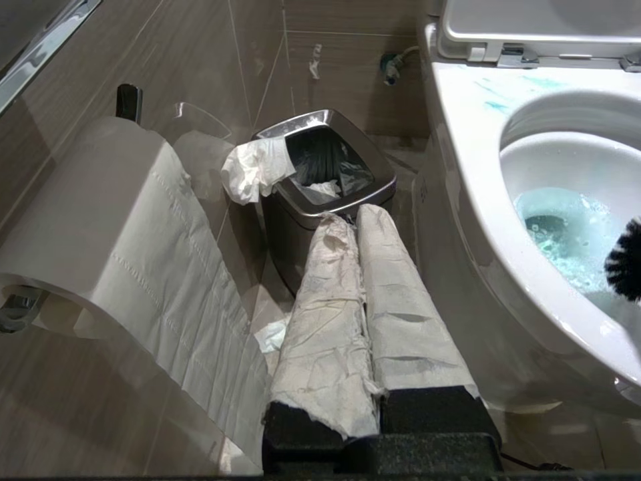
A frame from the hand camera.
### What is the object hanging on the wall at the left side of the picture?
It is a roll of white toilet paper on a holder.

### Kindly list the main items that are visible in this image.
Toilet, toilet brush, waste bin, toilet paper, gripper fingers

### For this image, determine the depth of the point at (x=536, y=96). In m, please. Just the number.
0.584

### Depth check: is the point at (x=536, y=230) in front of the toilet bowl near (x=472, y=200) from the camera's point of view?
No

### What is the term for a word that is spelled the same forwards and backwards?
Such a word is called a palindrome.

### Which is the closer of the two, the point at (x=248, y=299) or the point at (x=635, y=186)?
point at (x=635, y=186)

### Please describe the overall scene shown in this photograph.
The photograph shows a restroom with tiled walls, viewed from above by a camera mounted on a gripper. The gripper's two wrapped fingers extend towards a bin, with a roll of paper on the left. On the right is a white fixture containing bluish-green liquid, with a dark-bristled brush at its edge.

